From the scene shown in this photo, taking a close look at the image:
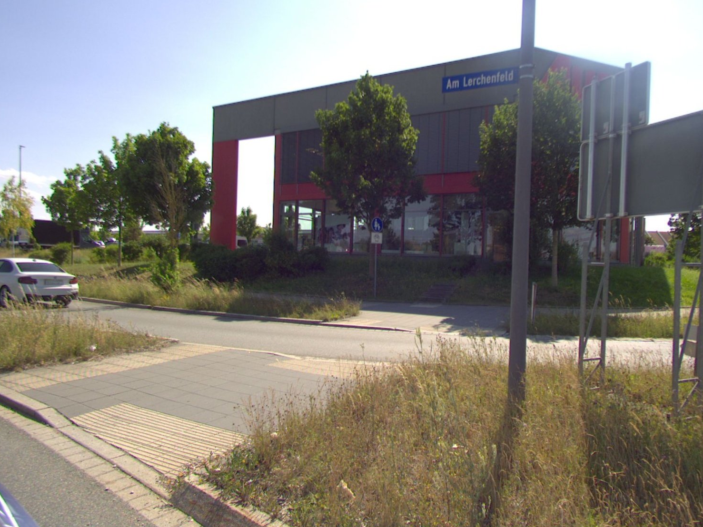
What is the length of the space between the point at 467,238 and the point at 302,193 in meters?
11.8

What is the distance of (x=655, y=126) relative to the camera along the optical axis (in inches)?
179

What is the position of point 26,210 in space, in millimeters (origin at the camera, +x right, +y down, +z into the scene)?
(-25420, -4046, 38569)

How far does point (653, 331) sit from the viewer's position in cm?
1074

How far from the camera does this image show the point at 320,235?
3058cm

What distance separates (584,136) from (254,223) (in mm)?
54147

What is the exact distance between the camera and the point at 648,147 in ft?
15.2

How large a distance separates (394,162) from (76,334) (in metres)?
14.5

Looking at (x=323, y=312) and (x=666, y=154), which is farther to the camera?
(x=323, y=312)

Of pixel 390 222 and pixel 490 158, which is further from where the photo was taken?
pixel 390 222

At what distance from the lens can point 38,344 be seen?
6.82 meters

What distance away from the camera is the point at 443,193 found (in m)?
26.1

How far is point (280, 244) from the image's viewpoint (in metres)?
23.6

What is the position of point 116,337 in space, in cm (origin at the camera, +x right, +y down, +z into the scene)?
(-368, 114, 767)

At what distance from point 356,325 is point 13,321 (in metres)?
6.96

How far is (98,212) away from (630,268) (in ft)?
98.6

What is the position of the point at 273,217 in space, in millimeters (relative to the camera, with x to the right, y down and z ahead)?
(-5300, -3083, 32984)

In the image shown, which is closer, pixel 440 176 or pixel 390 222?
pixel 390 222

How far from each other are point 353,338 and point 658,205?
6.62 m

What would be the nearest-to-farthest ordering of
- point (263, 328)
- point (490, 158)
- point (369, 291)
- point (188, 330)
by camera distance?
point (188, 330)
point (263, 328)
point (490, 158)
point (369, 291)

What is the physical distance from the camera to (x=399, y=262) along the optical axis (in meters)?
25.3

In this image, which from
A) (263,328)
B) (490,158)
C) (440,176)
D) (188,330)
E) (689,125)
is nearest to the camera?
(689,125)

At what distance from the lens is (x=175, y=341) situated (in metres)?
8.45
